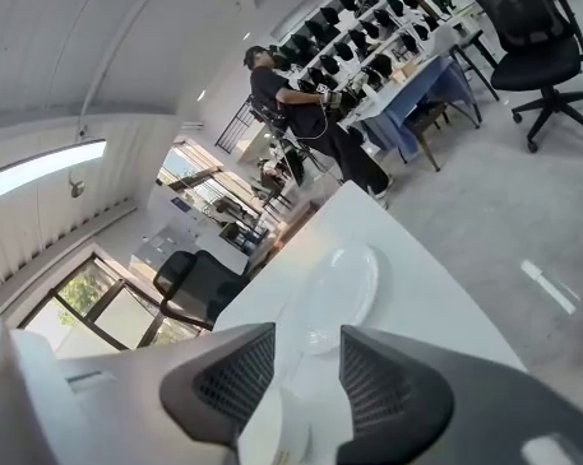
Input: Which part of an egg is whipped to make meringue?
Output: The egg white
Input: Range to point (467,319)?
Output: 9cm
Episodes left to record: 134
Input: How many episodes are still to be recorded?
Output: 134 episodes
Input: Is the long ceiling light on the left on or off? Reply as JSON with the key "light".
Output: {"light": "on"}
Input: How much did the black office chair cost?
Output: The photo can't show what the chair cost.
Input: How far is the point at (337,286) from me, looking through this camera?
Output: 24cm
Input: closer to camera: point (470,320) or point (236,231)?
Output: Point (470,320)
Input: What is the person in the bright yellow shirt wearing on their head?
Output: The shirt is dark, not yellow; they're wearing a dark cap.
